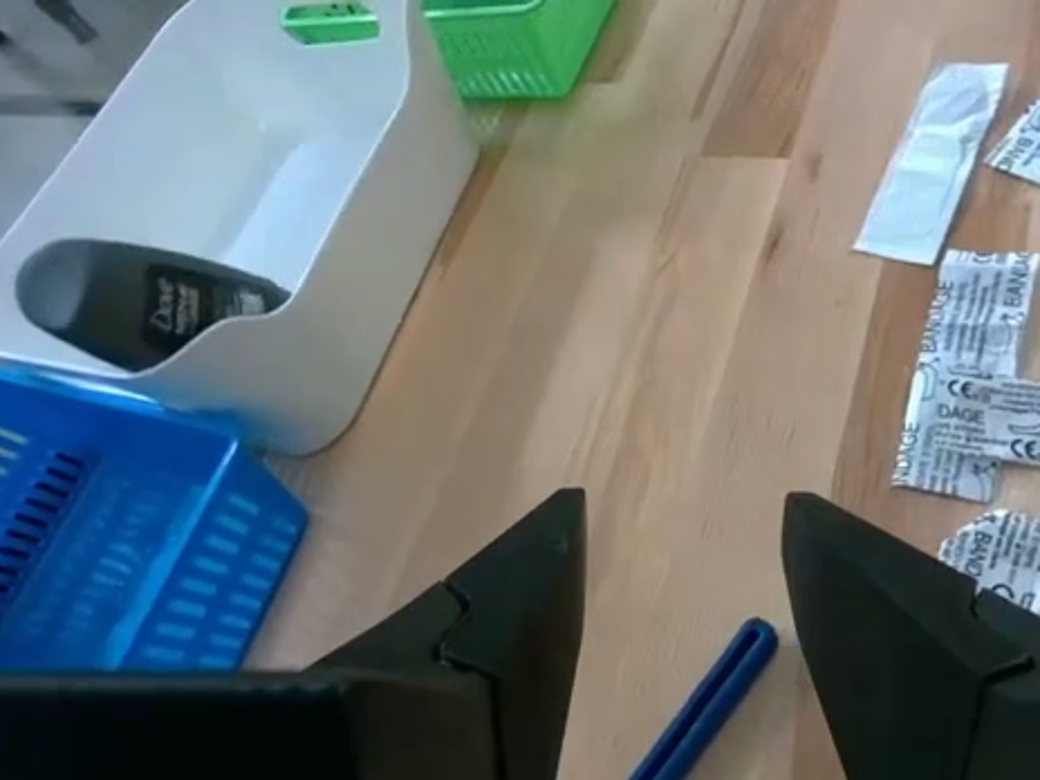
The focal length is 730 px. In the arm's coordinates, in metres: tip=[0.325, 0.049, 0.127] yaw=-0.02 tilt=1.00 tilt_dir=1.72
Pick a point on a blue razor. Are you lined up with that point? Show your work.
Blue razor: at (689, 711)
Where the gripper would land if lowered straight down: (767, 718)
Error right in the image ~ -0.020 m
Error up in the image ~ 0.003 m
Image right, in the arm's axes = (cos(yaw), sin(yaw)) = (cos(-0.02), sin(-0.02)) = (1.000, -0.020)
Image up, in the arm's axes = (-sin(yaw), cos(yaw)) = (0.020, 1.000)
Move = error right * image right + error up * image up = -0.020 * (1.000, -0.020) + 0.003 * (0.020, 1.000) = (-0.020, 0.003) m
New position = tip + move = (0.325, 0.049) + (-0.020, 0.003) = (0.305, 0.052) m
Distance to move = sqrt((-0.020)**2 + 0.003**2) = 0.02022 m
Lined up (within 0.02 m)? 0.02022 >= 0.02, so no
